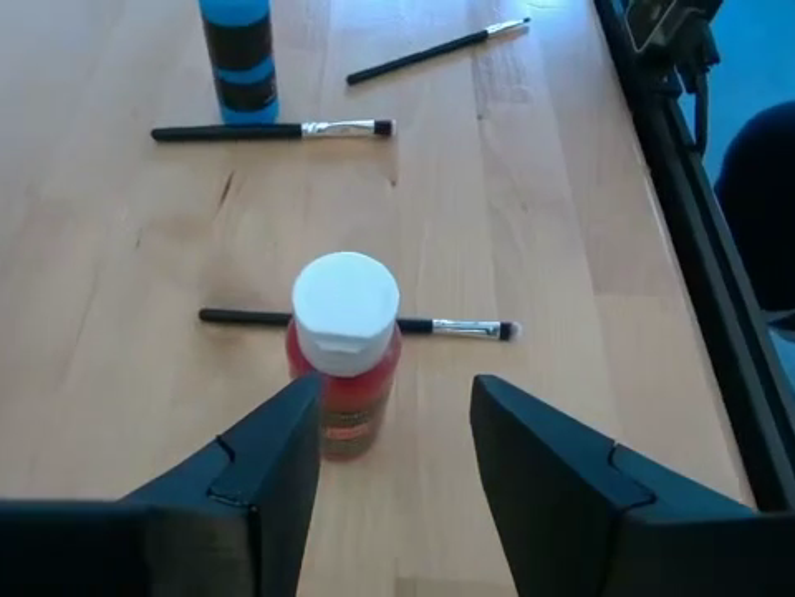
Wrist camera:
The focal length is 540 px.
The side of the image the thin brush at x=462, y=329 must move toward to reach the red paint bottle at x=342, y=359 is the left.
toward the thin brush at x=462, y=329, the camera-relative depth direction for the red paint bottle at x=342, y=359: farther
